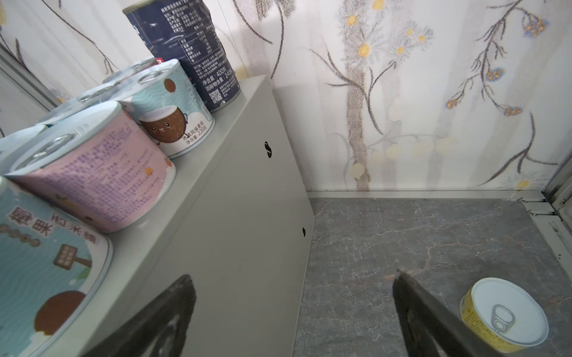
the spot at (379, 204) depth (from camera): 50.1 cm.
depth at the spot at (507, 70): 32.4 cm.
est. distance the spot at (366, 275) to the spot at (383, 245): 7.3 cm.
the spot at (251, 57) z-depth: 39.9 cm.
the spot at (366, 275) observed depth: 40.3 cm.
